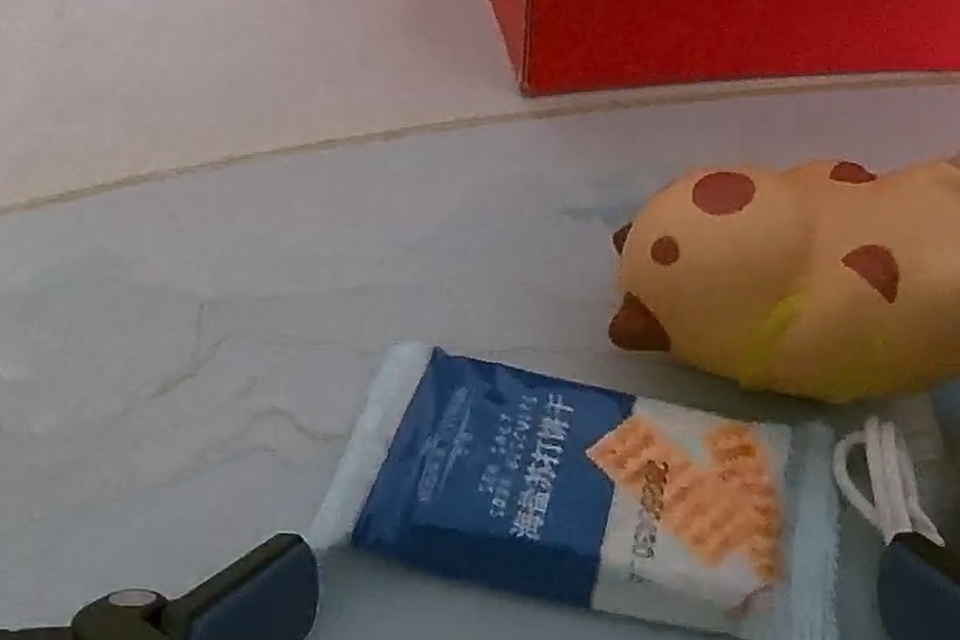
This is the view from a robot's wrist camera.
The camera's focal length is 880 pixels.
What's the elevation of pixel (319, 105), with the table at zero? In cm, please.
It's 0.0 cm up.
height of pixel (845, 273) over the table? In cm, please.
It's 4.4 cm up.
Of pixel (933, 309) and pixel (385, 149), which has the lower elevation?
It's pixel (385, 149).
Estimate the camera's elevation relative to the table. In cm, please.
It's 15.5 cm up.
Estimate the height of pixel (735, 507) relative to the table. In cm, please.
Its height is 1.5 cm.
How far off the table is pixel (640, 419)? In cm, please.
Its height is 1.6 cm.
